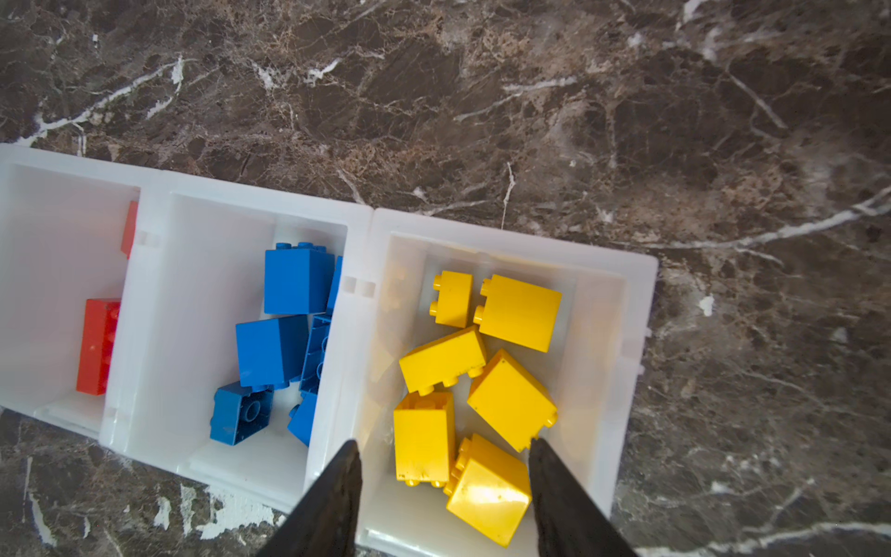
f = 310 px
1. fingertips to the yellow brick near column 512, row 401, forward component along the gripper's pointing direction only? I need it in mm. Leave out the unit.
64
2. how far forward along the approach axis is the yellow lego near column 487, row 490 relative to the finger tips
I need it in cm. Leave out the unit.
4.4
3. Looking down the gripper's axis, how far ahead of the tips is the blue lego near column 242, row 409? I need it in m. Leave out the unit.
0.090
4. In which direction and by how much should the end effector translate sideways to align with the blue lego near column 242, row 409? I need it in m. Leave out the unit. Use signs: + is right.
-0.133
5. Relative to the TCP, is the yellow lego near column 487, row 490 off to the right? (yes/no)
Yes
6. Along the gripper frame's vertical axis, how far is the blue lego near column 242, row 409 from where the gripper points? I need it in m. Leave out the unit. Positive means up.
-0.080
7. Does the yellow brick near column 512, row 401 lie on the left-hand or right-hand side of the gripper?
right
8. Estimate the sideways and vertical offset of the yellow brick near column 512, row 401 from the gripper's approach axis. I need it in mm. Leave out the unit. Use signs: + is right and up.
(40, -47)
